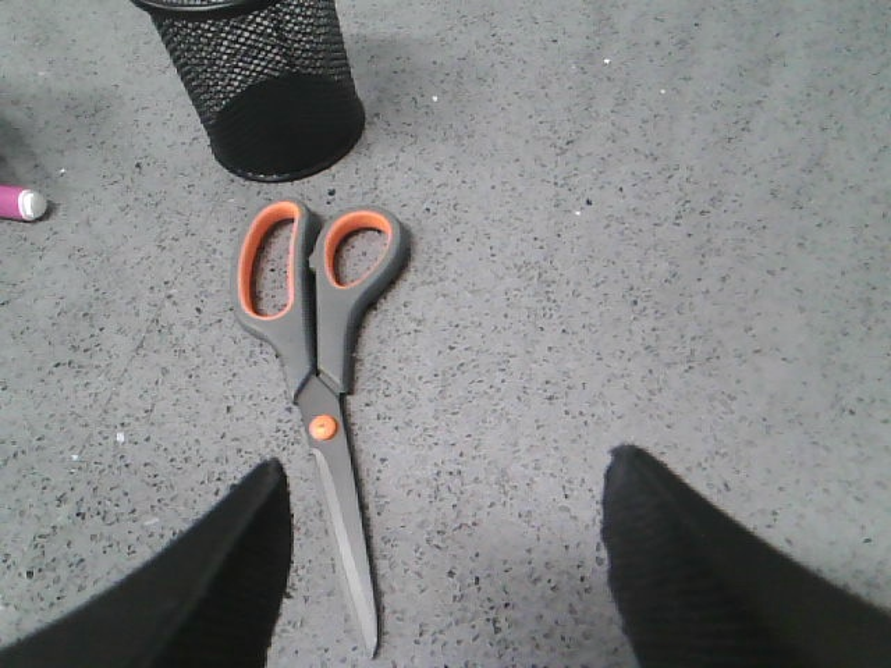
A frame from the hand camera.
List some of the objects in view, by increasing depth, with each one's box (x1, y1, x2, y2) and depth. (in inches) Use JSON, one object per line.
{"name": "gray orange scissors", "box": [232, 202, 409, 655], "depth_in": 11.2}
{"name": "black mesh pen holder", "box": [132, 0, 365, 181], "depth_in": 12.2}
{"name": "pink marker", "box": [0, 185, 47, 221], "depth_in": 13.4}

